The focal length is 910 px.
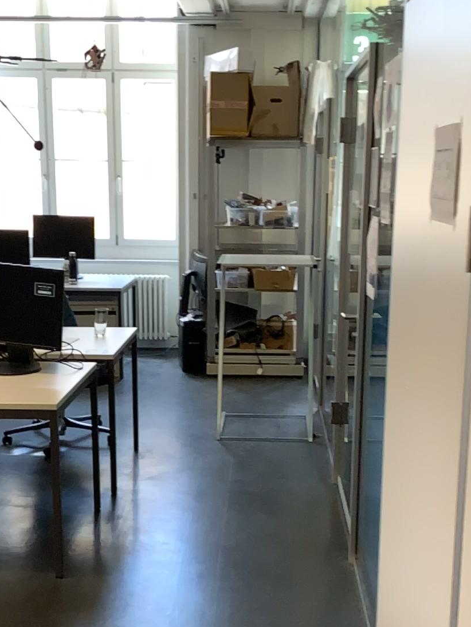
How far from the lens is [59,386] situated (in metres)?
3.84

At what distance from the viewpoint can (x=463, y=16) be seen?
1843 mm

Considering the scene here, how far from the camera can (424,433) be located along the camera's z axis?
7.20 feet

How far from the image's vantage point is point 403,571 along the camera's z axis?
97.6 inches

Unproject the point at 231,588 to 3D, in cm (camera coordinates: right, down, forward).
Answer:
(-2, 109, 355)

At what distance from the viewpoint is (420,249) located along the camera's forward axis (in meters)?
2.33

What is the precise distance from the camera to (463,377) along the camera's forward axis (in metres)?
1.79

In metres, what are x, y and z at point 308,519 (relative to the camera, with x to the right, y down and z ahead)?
(0.35, 0.98, 4.30)

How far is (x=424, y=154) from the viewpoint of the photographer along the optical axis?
2.40 meters

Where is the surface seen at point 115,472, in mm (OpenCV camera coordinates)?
(-649, 861, 4902)

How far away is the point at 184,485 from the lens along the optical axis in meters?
4.74

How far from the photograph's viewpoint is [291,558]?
3.84 metres
